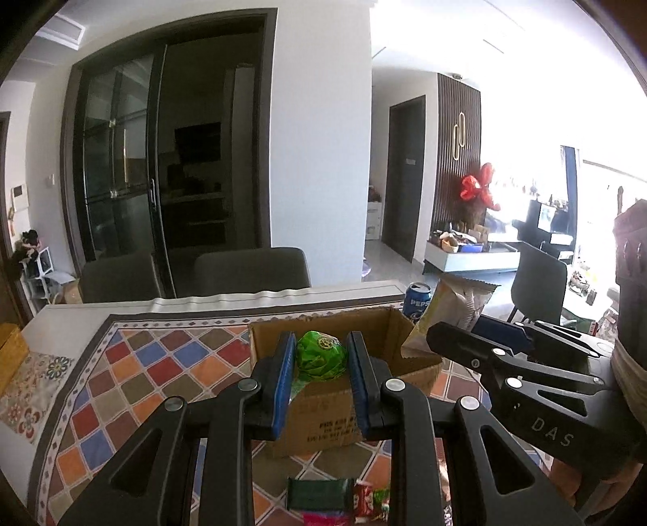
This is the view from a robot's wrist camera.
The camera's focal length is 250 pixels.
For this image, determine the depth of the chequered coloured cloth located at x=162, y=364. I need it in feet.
~1.4 ft
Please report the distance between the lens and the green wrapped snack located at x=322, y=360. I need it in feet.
~0.4 ft
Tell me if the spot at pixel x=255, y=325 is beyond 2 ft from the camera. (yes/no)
no
